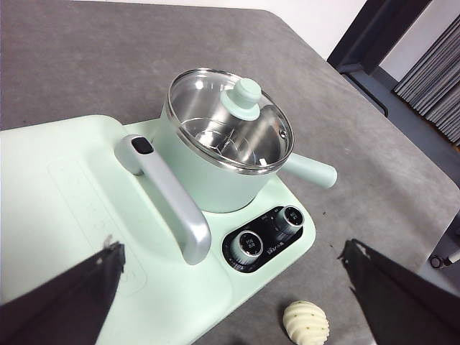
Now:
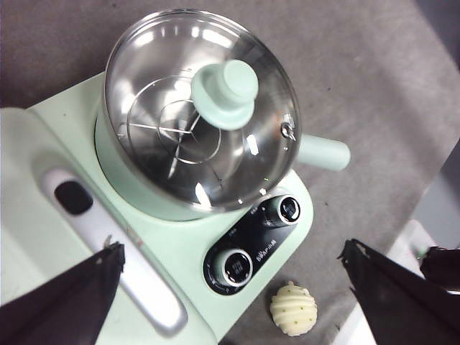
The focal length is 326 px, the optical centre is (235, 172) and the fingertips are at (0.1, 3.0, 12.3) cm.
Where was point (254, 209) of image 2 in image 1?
[264, 216]
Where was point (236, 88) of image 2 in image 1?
[247, 86]
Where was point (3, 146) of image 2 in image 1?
[99, 131]
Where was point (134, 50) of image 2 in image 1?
[185, 91]
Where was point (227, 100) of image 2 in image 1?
[243, 97]
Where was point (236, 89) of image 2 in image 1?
[248, 87]
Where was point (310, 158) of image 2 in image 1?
[300, 170]
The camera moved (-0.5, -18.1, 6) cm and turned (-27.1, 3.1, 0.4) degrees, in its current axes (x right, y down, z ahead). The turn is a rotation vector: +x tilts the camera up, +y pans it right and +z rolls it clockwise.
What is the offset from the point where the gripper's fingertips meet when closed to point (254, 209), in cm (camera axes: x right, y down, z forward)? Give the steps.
Same point in image 1: (264, 216)
Lens distortion: small
Corrected for the turn = (264, 216) rotated by (27.1, -3.1, -0.4) degrees = (247, 57)
Disparity in y = 57 - 209 = -152 px
Pixels from centre = 57 - 172 = -115 px
Depth = (focal length * move down - pixels from centre * move ahead) / disparity = (326 * (-18.1) - (-115) * 6) / (-152) = (-5900.6 - (-690)) / (-152) = -5210.6 / (-152) = 34.3 cm
Right of the camera = (x - centre x) * depth / focal length = (254 - 235) * 34.3 / 326 = 2.0 cm
Down from the camera = (y - centre y) * depth / focal length = (209 - 172) * 34.3 / 326 = 3.9 cm
Offset = (right, down, depth) - fingertips = (2.0, 3.9, 34.3) - (0.1, 3.0, 12.3) = (1.9, 0.9, 22.0) cm
Would closing now pinch that exact spot? no
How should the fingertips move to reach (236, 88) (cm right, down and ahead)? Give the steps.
Same point in image 1: (247, 86)
Lens distortion: small
Corrected for the turn = (247, 86) rotated by (27.1, -3.1, -0.4) degrees = (228, -120)
Disparity in y = -120 - 88 = -208 px
Pixels from centre = -120 - 172 = -292 px
Depth = (focal length * move down - pixels from centre * move ahead) / disparity = (326 * (-18.1) - (-292) * 6) / (-208) = (-5900.6 - (-1752)) / (-208) = -4148.6 / (-208) = 19.9 cm
Right of the camera = (x - centre x) * depth / focal length = (236 - 235) * 19.9 / 326 = 0.1 cm
Down from the camera = (y - centre y) * depth / focal length = (88 - 172) * 19.9 / 326 = -5.1 cm
Offset = (right, down, depth) - fingertips = (0.1, -5.1, 19.9) - (0.1, 3.0, 12.3) = (0.0, -8.1, 7.6) cm
Would closing now pinch that exact spot? no
